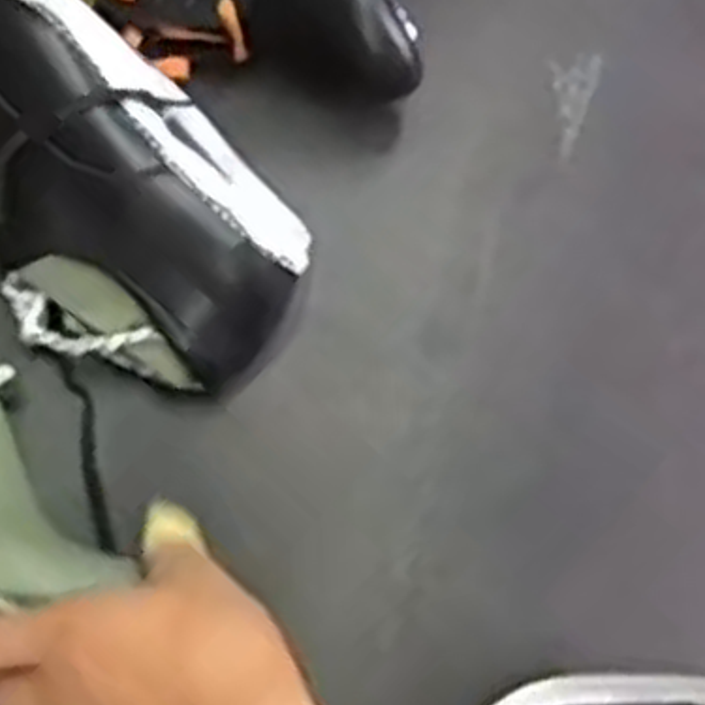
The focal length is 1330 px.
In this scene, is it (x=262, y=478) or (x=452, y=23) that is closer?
(x=262, y=478)

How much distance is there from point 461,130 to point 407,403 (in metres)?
0.144

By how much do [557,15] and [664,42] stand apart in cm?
5.7

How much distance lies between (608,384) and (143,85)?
25.7cm

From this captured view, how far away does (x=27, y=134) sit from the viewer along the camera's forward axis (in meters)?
0.581

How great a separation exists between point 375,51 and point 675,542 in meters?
0.263

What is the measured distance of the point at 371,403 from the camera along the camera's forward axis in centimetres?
62.9

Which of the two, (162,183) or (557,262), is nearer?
(162,183)

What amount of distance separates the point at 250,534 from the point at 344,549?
1.69 inches

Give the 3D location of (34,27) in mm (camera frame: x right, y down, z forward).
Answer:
(-142, -146, 580)

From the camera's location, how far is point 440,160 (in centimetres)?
66.3

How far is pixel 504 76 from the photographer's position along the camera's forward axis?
680mm

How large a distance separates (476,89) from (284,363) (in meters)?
0.175

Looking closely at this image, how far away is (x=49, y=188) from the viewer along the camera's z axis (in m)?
0.574

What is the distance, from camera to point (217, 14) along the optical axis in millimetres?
624

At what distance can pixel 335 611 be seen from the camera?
60.0 centimetres

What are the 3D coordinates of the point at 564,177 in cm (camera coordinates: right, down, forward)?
(10.6, -8.8, 66.7)

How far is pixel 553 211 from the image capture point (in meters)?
0.661

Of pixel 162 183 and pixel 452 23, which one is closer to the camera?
pixel 162 183

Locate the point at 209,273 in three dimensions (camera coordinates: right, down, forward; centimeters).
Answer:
(-6.4, -3.6, 58.9)

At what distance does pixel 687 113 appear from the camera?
2.223 feet
